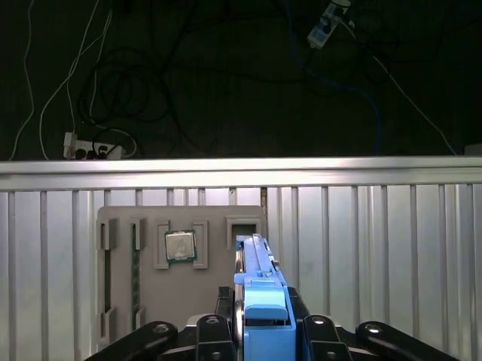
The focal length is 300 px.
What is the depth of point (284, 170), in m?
0.388
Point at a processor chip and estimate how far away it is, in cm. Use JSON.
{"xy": [179, 241], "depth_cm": 35.9}
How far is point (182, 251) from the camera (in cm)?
35.9
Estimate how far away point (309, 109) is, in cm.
123.7
